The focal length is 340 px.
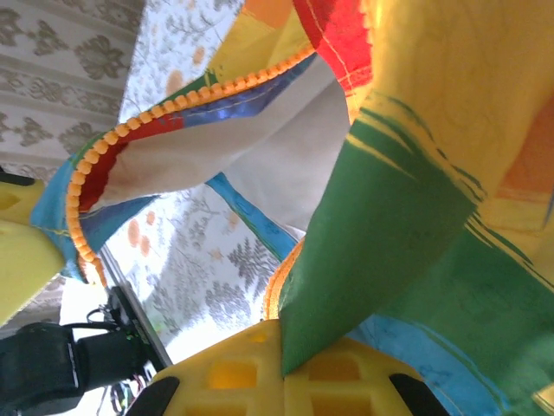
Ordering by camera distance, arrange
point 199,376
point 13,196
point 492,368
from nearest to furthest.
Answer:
point 199,376
point 13,196
point 492,368

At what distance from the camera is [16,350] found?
1.107 feet

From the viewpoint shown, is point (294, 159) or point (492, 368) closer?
point (492, 368)

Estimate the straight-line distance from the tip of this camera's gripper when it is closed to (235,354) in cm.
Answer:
2.4

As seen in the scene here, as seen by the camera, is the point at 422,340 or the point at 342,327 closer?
the point at 342,327

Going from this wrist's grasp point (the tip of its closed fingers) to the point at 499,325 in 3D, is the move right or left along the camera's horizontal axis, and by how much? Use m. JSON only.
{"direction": "right", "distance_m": 0.096}

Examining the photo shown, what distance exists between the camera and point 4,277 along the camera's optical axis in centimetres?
10.3

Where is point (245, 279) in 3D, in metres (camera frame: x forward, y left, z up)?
(0.296, 0.030, -0.063)

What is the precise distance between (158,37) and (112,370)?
1.352 ft

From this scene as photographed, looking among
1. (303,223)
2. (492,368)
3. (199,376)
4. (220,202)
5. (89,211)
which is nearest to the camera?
(199,376)

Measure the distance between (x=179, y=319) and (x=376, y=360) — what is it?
0.342 metres

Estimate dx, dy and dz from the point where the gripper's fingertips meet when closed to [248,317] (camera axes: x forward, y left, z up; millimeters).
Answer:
(199, 29, -60)

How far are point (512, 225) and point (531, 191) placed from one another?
1.6cm

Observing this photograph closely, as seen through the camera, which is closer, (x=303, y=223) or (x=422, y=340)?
(x=422, y=340)

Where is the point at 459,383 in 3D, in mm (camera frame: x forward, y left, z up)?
(159, -86, -84)

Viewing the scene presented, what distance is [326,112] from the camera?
0.235m

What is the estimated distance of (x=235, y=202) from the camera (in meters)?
0.308

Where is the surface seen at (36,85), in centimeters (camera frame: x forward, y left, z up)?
(49.9, 36.3, 18.3)

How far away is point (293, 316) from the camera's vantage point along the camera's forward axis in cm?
7.1

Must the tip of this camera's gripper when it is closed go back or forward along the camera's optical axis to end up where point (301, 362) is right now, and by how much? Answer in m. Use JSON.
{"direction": "back", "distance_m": 0.027}

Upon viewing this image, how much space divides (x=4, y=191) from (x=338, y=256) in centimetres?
12.9

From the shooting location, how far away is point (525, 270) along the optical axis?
5.57 inches

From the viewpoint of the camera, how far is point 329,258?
0.068 meters

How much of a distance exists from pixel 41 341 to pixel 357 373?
403mm

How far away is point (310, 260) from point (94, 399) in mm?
593

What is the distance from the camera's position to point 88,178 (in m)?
0.094

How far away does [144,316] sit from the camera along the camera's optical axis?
0.429 meters
